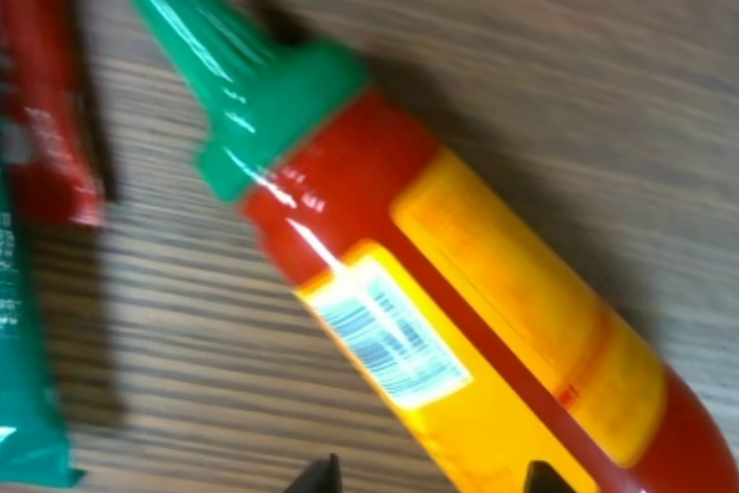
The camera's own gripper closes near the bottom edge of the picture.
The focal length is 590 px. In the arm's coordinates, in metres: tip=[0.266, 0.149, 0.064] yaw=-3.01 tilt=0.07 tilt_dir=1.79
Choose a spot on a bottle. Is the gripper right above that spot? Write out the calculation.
Bottle: pixel (518, 379)
Spot straight below the gripper: (430, 384)
Gap right in the picture ~ 0.017 m
Gap up in the picture ~ 0.002 m
Picture right, in the arm's axes = (cos(yaw), sin(yaw)) = (cos(-3.01), sin(-3.01)) = (-0.991, -0.131)
Picture up, in the arm's axes = (-sin(yaw), cos(yaw)) = (0.131, -0.991)
Move = gap right * picture right + gap up * picture up = 0.017 * (-0.991, -0.131) + 0.002 * (0.131, -0.991) = (-0.017, -0.004) m
Target = tip + move = (0.266, 0.149) + (-0.017, -0.004) = (0.249, 0.145) m
Length of the move = sqrt((-0.017)**2 + (-0.004)**2) = 0.017 m
Lined up (within 0.02 m)? 0.017 < 0.02, so yes
